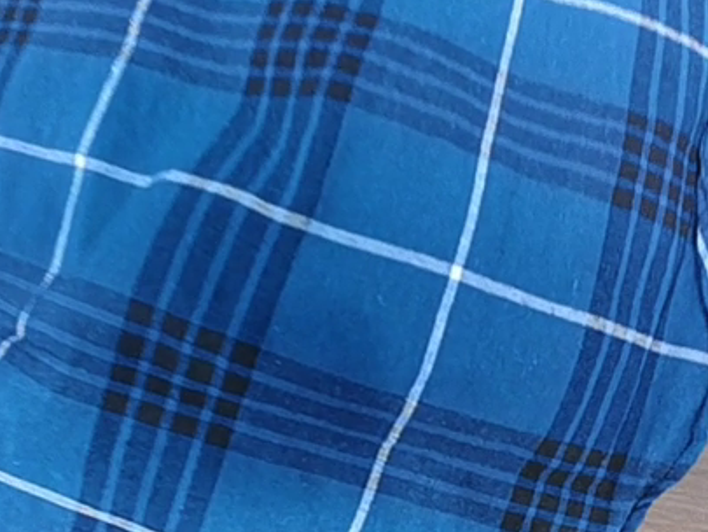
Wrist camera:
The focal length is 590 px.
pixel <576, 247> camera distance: 17 cm.
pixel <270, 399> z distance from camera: 16 cm.
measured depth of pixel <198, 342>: 16 cm.
